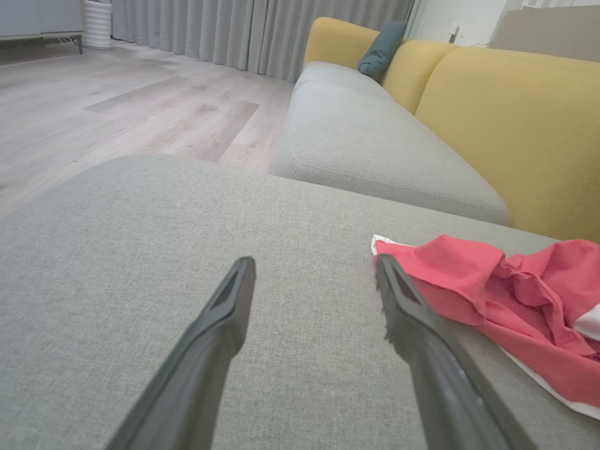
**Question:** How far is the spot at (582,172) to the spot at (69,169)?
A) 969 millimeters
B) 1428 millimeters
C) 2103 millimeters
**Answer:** B

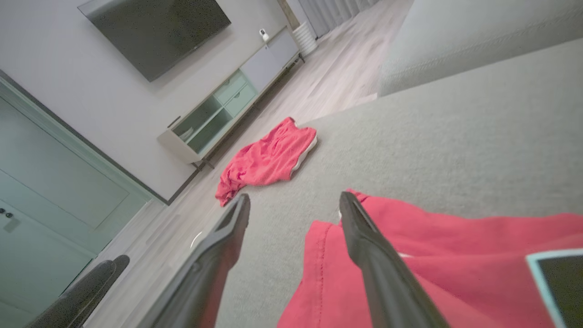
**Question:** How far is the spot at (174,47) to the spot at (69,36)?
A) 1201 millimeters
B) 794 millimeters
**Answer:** B

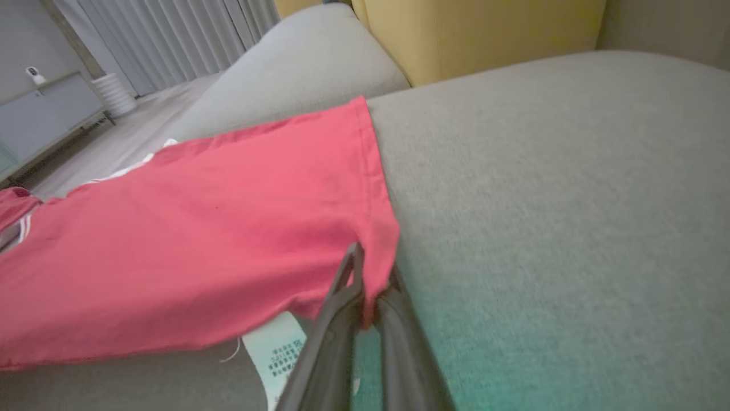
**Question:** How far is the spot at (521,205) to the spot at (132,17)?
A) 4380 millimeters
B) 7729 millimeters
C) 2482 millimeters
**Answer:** A

